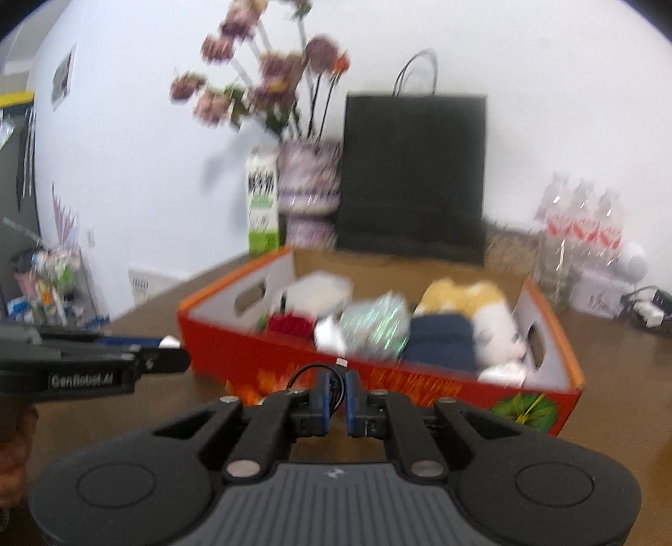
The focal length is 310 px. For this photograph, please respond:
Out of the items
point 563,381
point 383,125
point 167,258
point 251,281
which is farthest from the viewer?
point 167,258

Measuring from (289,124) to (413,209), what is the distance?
28.9 centimetres

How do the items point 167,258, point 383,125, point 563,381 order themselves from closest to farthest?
point 563,381 → point 383,125 → point 167,258

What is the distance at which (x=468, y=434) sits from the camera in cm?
6.7

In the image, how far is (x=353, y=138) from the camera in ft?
1.65

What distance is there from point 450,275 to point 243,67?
0.74 m

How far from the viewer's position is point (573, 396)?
0.16m

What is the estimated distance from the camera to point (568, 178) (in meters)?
0.43

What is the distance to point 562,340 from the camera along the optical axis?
0.21 m

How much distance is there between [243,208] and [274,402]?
2.570 ft

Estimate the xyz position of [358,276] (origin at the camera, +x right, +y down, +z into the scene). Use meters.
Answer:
(0.029, -0.037, 0.429)

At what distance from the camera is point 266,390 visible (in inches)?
9.84

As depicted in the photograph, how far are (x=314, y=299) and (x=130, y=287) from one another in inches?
46.82

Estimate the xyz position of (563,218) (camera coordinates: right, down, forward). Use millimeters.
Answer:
(417, -156, 450)

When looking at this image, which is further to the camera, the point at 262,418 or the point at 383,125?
the point at 383,125

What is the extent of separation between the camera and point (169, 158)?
82.0 centimetres

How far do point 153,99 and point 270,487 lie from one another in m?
1.19

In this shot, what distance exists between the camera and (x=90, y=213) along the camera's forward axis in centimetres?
113.3

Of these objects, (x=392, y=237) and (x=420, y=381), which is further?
(x=392, y=237)

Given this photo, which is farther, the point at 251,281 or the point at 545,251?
the point at 545,251

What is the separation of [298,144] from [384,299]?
39.0 cm

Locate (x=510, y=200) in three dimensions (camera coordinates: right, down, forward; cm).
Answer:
(34.4, -20.3, 52.9)

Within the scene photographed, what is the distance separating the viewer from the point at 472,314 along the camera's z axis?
12.66 inches
